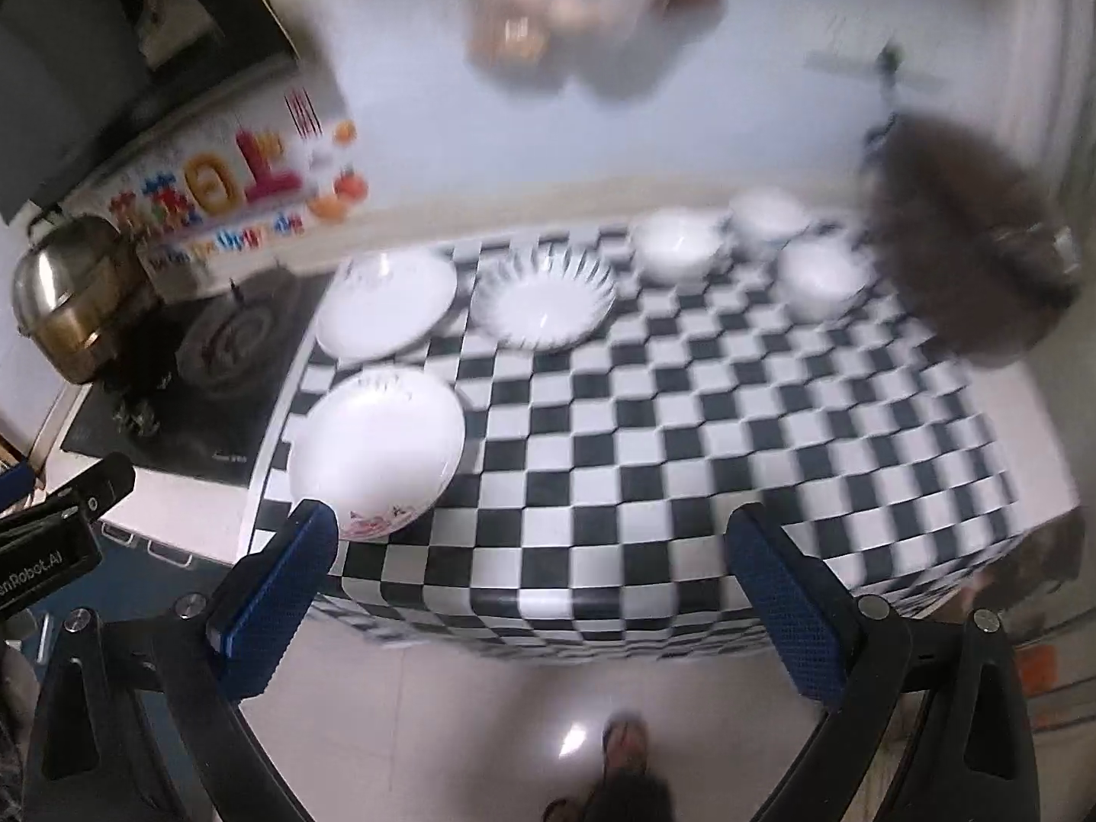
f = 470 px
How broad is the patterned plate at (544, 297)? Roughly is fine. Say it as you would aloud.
seven inches

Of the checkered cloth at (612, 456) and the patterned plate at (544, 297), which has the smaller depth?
the checkered cloth

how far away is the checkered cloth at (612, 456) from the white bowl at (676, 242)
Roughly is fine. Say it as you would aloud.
eleven inches

